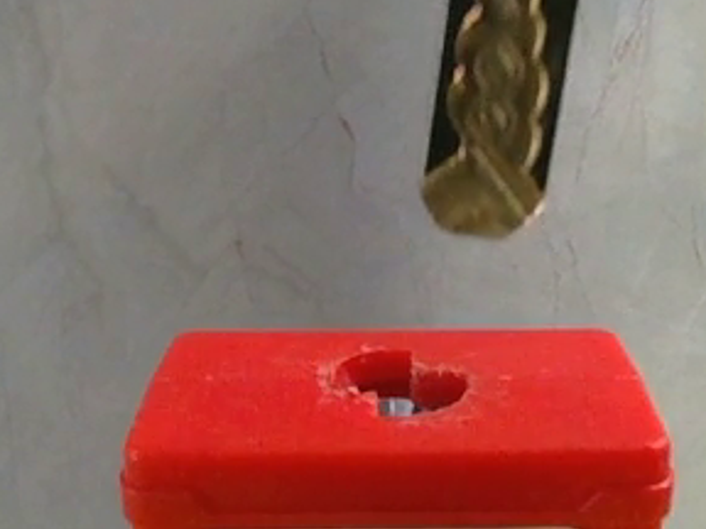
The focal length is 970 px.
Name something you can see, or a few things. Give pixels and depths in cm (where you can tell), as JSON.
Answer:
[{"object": "red padlock", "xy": [398, 495], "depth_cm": 6.4}, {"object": "brass key", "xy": [503, 55]}, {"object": "keyhole", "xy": [405, 388], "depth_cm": 7.7}]

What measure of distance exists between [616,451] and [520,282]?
8.73 inches

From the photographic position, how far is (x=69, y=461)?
0.347 metres

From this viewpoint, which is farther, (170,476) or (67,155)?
(67,155)

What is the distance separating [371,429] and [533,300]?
22.0 cm

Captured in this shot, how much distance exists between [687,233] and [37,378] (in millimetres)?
236

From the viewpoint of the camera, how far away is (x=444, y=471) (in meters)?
0.063

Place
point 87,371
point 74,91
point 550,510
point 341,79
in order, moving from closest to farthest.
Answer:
1. point 550,510
2. point 341,79
3. point 87,371
4. point 74,91

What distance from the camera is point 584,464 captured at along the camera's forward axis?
0.063 metres

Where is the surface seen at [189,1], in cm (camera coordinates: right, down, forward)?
(-6.0, -9.7, 35.8)

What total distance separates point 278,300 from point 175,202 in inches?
2.27

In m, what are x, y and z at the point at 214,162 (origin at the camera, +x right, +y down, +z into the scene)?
(-0.048, -0.035, 0.340)

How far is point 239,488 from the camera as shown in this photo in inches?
2.54

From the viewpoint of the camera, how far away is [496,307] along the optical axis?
0.933 ft

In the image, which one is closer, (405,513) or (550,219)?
(405,513)

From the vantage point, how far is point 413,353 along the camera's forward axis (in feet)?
0.249

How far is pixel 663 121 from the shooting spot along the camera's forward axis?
271 millimetres

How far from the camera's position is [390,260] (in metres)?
0.303
